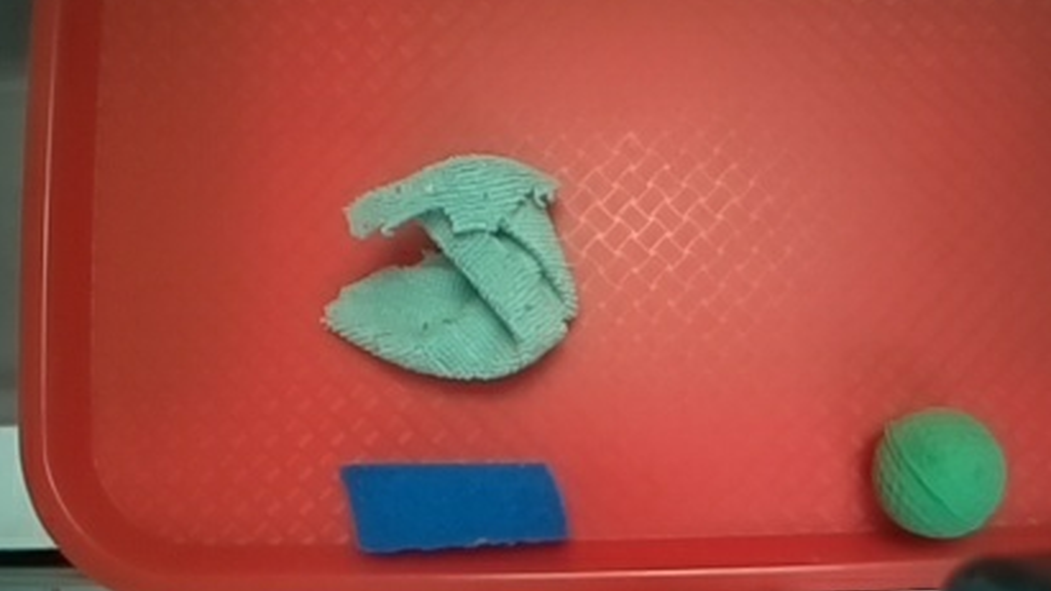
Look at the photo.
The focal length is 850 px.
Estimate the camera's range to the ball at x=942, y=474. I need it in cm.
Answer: 29.1cm or so.
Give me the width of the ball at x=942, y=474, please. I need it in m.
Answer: 0.046m, roughly.
